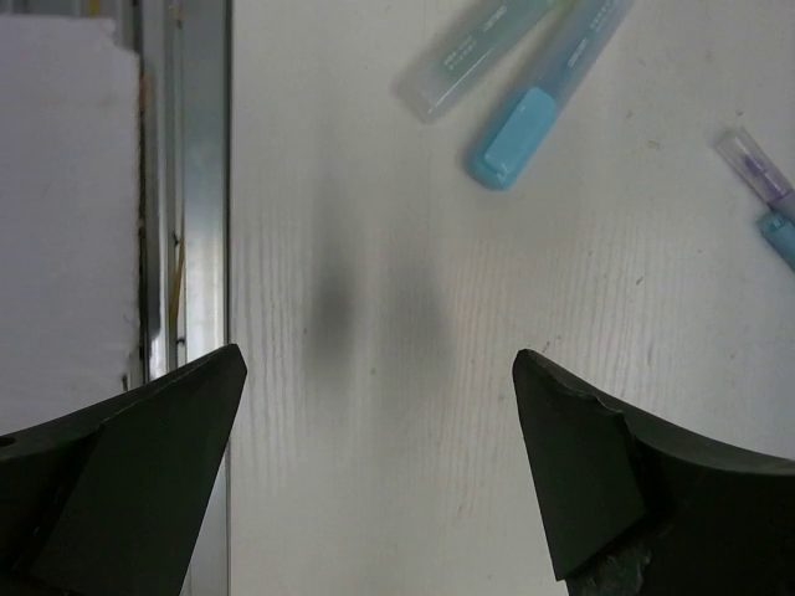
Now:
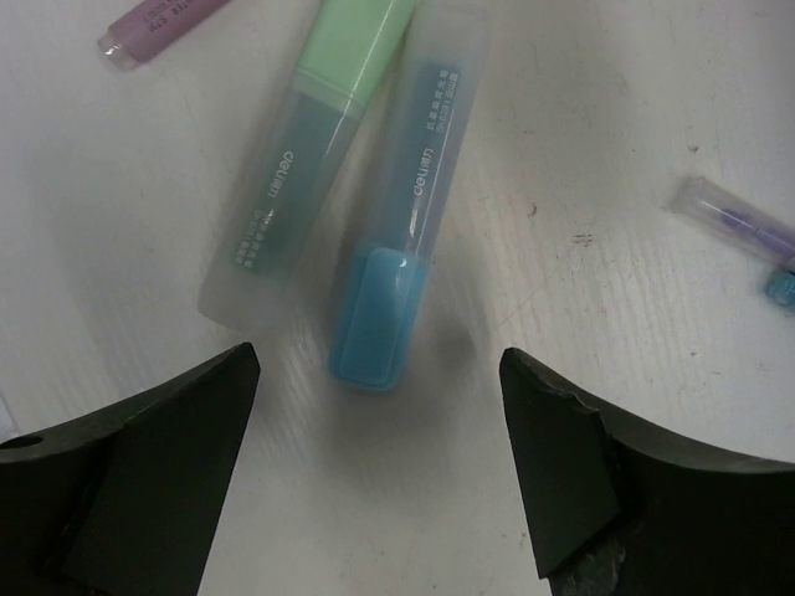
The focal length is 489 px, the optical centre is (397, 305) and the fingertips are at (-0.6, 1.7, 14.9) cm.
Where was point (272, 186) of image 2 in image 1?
[486, 24]
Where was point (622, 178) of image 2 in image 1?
[690, 115]
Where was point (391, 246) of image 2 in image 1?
[544, 90]
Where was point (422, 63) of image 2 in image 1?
out of view
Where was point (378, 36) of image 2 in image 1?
out of view
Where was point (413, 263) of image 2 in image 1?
[551, 107]
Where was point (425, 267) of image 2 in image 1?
[556, 115]
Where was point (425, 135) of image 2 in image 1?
[587, 30]
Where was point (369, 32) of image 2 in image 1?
out of view
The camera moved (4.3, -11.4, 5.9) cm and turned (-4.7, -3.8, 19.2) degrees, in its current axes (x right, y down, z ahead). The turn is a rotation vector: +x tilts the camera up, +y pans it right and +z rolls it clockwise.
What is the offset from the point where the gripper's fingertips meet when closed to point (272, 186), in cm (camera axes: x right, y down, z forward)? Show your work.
Match in image 1: (486, 24)
Lens distortion: small
Corrected for the turn = (486, 24) rotated by (4.7, 3.8, -19.2) degrees = (414, -55)
Parallax in y = -55 − 186 = -241 px
Pixels from centre = -55 − 305 = -360 px
Depth = (focal length × move down − pixels from centre × move ahead) / parallax = (489 × (-11.4) − (-360) × 5.9) / (-241) = (-5574.6 − (-2124)) / (-241) = -3450.6 / (-241) = 14.3 cm
Right of the camera = (x − centre x) × depth / focal length = (272 − 397) × 14.3 / 489 = -3.7 cm
Down from the camera = (y − centre y) × depth / focal length = (186 − 305) × 14.3 / 489 = -3.5 cm
Offset = (right, down, depth) − fingertips = (-3.7, -3.5, 14.3) − (-0.6, 1.7, 14.9) = (-3.1, -5.2, -0.6) cm
If I closed now, would that point be between the fingertips? no
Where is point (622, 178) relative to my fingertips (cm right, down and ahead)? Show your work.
Match in image 1: (690, 115)
Lens distortion: small
Corrected for the turn = (690, 115) rotated by (4.7, 3.8, -19.2) degrees = (656, -41)
Parallax in y = -41 − 178 = -219 px
Pixels from centre = -41 − 305 = -346 px
Depth = (focal length × move down − pixels from centre × move ahead) / parallax = (489 × (-11.4) − (-346) × 5.9) / (-219) = (-5574.6 − (-2041.4)) / (-219) = -3533.2 / (-219) = 16.1 cm
Right of the camera = (x − centre x) × depth / focal length = (622 − 397) × 16.1 / 489 = 7.4 cm
Down from the camera = (y − centre y) × depth / focal length = (178 − 305) × 16.1 / 489 = -4.2 cm
Offset = (right, down, depth) − fingertips = (7.4, -4.2, 16.1) − (-0.6, 1.7, 14.9) = (8.0, -5.9, 1.2) cm
If I closed now, would that point be between the fingertips? no
